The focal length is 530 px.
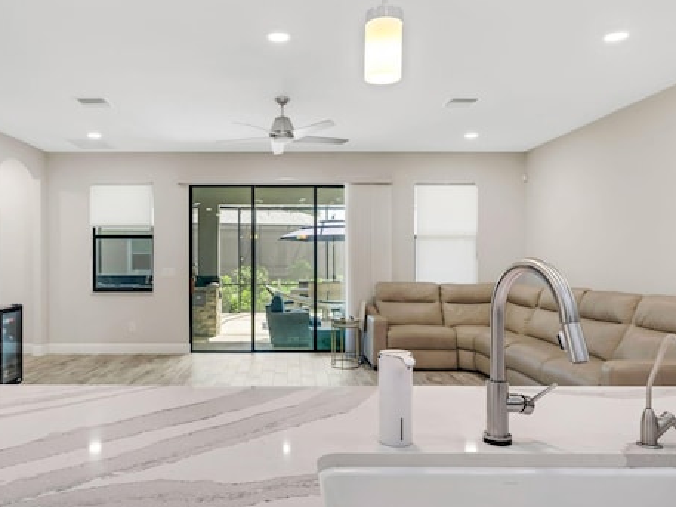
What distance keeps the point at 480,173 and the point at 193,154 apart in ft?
12.2

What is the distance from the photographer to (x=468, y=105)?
16.0 feet

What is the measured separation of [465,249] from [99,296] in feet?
15.7

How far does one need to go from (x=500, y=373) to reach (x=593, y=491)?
263 millimetres

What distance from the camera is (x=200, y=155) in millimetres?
6700

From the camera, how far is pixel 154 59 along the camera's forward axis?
11.7ft

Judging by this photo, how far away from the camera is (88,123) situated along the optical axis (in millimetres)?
5121

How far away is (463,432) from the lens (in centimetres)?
114

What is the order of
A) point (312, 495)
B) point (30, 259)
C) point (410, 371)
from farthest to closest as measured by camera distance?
point (30, 259), point (410, 371), point (312, 495)

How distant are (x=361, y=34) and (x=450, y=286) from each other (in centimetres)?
401

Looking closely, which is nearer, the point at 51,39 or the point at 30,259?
the point at 51,39

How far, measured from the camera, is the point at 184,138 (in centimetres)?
585

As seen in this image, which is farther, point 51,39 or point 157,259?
point 157,259

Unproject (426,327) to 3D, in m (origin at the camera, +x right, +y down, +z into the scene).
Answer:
(1.00, 0.85, 6.15)

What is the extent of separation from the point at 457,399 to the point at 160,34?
2840 millimetres

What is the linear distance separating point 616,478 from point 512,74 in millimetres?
3615

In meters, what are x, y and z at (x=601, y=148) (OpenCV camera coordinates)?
(2.55, -1.02, 5.47)

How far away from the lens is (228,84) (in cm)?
409

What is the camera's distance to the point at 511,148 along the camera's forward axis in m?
6.83

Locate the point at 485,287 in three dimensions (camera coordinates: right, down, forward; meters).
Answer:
(1.78, 0.42, 6.62)

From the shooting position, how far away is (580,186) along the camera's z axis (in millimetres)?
5834

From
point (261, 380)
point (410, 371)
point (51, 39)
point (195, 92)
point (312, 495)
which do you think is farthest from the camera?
point (261, 380)
